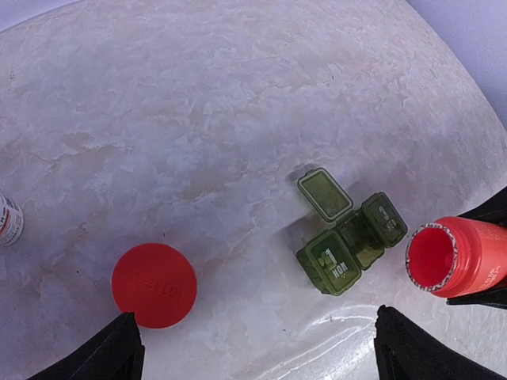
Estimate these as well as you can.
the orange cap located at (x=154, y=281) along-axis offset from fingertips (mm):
48
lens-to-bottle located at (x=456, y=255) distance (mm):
121
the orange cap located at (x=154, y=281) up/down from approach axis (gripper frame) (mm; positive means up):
-25
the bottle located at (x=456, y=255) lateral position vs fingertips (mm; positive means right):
+108
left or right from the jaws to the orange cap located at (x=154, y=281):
left
